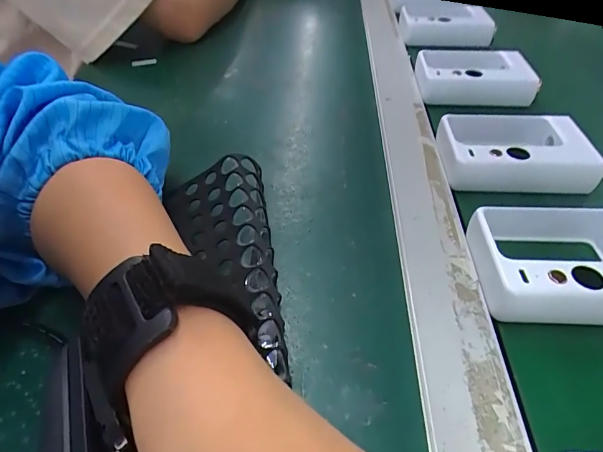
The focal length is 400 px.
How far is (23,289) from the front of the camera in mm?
205

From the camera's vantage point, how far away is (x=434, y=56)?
37.3cm

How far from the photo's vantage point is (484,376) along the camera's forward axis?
0.183m

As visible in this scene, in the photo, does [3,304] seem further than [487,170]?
No

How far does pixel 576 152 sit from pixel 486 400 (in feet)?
0.593

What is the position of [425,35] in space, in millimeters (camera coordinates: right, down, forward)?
(136, -210, 446)

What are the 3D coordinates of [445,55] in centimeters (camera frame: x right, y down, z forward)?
(13.3, -15.7, 37.3)

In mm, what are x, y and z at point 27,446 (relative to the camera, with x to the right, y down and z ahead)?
(-112, 90, 166)

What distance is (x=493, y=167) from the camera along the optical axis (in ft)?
0.856

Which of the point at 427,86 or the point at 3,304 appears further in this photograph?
the point at 427,86

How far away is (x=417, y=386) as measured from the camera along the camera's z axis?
17.9 cm

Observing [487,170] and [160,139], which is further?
[487,170]

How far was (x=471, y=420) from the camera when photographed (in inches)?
6.70

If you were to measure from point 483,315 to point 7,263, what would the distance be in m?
0.235

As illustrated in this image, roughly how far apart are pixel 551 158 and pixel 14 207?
302 millimetres

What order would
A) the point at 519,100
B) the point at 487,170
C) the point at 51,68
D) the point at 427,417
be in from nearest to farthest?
the point at 427,417
the point at 51,68
the point at 487,170
the point at 519,100

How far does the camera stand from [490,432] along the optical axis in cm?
16.7

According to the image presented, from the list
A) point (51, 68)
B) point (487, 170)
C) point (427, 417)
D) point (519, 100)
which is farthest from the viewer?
point (519, 100)

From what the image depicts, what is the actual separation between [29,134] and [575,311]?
10.43 inches

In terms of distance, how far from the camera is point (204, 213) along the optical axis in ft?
0.755

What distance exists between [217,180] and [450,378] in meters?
0.162

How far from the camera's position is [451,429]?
168mm

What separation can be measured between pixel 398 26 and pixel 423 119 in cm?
21.8
